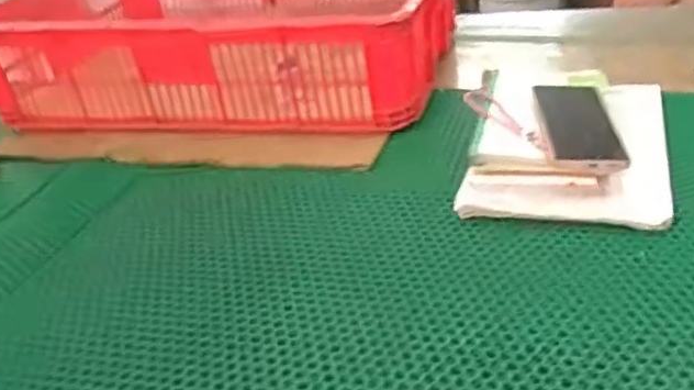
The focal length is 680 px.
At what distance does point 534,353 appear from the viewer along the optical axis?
0.503 m

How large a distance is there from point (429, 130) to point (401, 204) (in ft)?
0.495

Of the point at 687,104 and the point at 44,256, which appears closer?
the point at 44,256

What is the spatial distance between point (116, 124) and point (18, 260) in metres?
0.251

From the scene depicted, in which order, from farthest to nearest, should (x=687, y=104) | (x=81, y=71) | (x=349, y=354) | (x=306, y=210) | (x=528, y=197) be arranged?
(x=81, y=71) > (x=687, y=104) > (x=306, y=210) > (x=528, y=197) > (x=349, y=354)

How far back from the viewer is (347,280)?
0.624m

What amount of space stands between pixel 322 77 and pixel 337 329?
366mm

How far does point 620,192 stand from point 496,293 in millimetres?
190

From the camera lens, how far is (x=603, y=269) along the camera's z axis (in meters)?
0.575

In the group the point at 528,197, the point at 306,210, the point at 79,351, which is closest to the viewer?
the point at 79,351

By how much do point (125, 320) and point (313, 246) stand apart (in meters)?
0.180

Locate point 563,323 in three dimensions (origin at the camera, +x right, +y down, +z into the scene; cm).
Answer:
(17.4, 10.3, 52.5)

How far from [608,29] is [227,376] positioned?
0.935 m

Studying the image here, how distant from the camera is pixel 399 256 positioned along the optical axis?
644 mm

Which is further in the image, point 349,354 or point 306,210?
point 306,210

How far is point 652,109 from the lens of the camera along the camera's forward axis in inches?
30.69

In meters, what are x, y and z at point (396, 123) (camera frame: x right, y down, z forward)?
(0.063, -0.087, 0.838)

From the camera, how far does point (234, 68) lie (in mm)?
857

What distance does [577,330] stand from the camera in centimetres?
51.7

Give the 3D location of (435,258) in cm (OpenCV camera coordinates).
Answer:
(8.3, 6.0, 63.1)

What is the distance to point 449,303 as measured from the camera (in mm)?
571

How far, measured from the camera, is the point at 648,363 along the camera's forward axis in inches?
18.74
